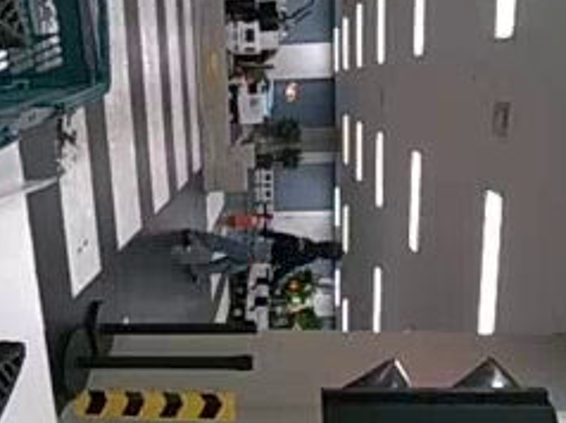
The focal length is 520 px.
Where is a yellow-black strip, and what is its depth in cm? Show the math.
Pixel: (136, 405)
Edge pixels: (74, 406), (234, 406)
Apparent size = 234 - 74 = 160 px
Physical size ≈ 78.2 cm
Distance from the camera = focal length * physical size / apparent size = 520 * 78.2 / 160 = 254.2 cm
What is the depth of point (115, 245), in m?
3.204
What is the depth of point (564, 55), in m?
2.977
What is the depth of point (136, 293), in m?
3.644
